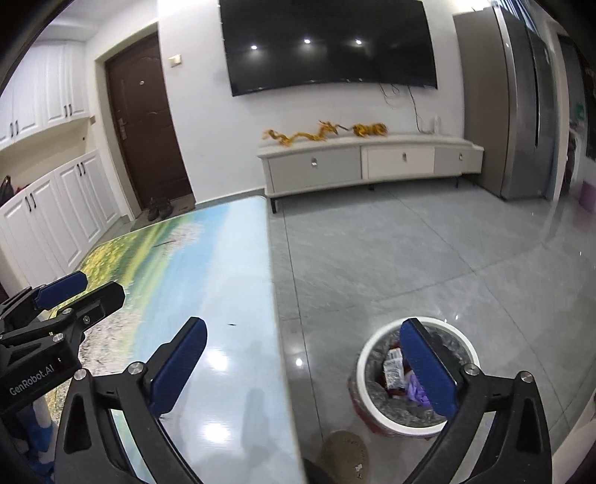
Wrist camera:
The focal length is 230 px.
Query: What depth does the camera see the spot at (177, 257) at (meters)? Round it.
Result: Roughly 0.37 m.
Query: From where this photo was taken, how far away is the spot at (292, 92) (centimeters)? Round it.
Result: 129 cm, roughly.
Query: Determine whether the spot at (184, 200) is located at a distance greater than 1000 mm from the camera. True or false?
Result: True.
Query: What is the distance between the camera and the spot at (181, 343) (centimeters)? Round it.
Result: That's 8 cm.
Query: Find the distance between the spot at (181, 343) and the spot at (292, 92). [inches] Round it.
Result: About 65 in.
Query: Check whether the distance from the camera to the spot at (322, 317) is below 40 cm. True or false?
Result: False.
